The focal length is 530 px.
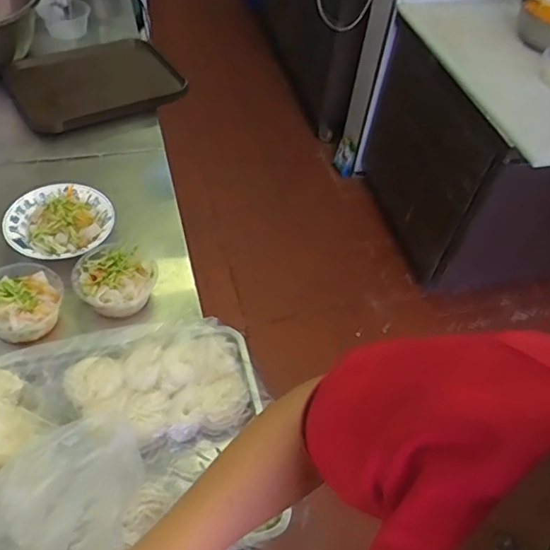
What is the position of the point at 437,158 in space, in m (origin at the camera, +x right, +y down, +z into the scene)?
(0.516, -0.370, 1.683)

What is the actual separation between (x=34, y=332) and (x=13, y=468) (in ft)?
0.837

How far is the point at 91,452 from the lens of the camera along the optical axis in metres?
0.716

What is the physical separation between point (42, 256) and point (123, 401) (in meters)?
0.337

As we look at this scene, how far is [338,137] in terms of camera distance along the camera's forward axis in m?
2.529

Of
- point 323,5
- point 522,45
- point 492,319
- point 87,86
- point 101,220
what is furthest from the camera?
point 492,319

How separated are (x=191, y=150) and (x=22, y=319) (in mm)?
1516

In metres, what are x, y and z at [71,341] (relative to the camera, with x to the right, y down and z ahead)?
(-0.317, 0.103, 0.826)

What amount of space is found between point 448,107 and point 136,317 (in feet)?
3.204

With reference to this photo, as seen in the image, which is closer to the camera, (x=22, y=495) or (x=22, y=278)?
(x=22, y=495)

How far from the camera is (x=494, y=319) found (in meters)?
2.026

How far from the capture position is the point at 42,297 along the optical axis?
0.873 meters

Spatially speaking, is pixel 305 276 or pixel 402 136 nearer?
pixel 402 136

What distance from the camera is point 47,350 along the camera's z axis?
2.661 ft

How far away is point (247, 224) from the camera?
2.404m

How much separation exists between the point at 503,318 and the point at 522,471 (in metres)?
1.937

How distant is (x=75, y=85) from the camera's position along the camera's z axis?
1325mm

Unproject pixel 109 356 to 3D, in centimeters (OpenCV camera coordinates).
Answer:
(-26.1, 12.9, 83.3)

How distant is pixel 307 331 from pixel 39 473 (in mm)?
1397

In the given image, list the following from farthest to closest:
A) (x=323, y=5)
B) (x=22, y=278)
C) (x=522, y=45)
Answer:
(x=323, y=5), (x=522, y=45), (x=22, y=278)

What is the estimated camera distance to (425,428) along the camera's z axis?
0.877 feet

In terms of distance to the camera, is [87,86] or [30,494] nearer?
[30,494]

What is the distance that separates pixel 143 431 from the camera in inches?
29.81
